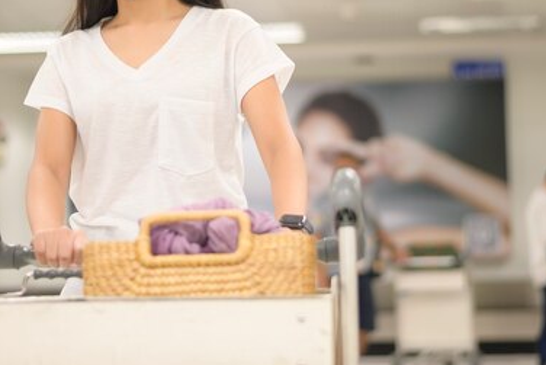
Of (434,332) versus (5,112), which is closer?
(434,332)

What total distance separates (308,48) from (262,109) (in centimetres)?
1247

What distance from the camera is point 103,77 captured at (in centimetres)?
186

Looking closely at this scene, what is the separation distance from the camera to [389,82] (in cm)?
1471

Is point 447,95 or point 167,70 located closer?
point 167,70

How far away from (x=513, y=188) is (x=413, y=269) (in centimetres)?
572

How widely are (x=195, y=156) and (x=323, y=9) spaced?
1041 centimetres

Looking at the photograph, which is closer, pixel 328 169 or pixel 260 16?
pixel 260 16

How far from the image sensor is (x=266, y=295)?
1.41 m

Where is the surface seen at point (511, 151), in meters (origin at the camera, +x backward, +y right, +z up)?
(-14.71, 3.00, 0.38)

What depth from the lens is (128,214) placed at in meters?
1.83

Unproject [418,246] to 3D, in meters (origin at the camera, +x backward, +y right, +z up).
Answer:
(-9.44, 1.17, -0.51)

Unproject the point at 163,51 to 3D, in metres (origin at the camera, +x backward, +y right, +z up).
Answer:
(-1.86, -0.17, 0.21)

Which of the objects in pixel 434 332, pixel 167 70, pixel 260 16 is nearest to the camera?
pixel 167 70

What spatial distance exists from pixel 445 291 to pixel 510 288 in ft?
15.9

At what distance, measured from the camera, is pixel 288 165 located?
1.85 m

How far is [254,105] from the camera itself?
1.87 metres

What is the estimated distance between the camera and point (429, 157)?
47.6ft

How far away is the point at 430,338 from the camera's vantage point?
9251 mm

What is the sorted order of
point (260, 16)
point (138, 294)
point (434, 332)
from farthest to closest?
point (260, 16) → point (434, 332) → point (138, 294)

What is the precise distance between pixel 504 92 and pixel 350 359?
13.5 m

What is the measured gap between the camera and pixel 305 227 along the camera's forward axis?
1611 millimetres

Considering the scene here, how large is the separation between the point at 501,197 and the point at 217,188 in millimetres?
12871
